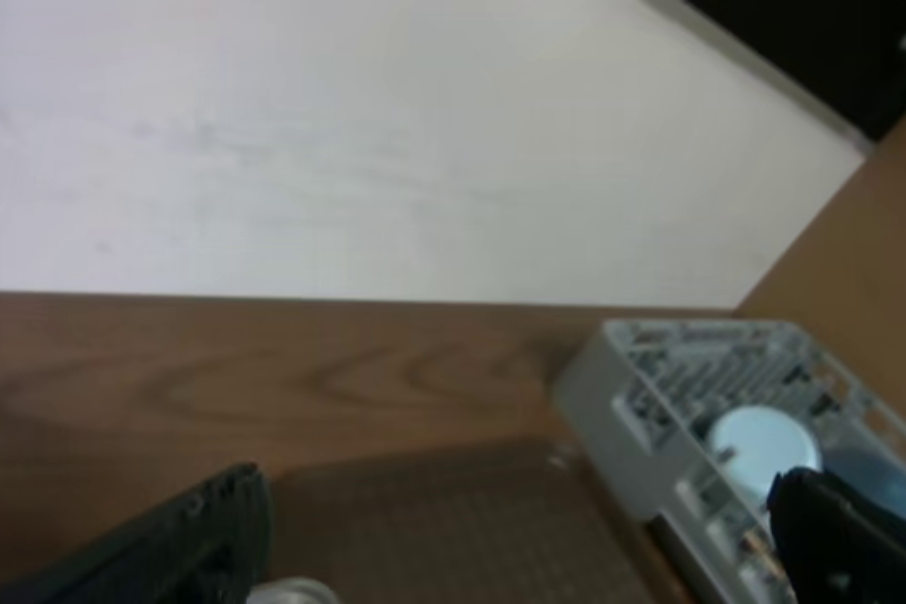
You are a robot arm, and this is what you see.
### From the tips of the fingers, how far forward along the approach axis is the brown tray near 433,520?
219 mm.

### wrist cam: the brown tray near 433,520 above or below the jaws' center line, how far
251 mm down.

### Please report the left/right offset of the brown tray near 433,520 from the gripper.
65 mm to the left.

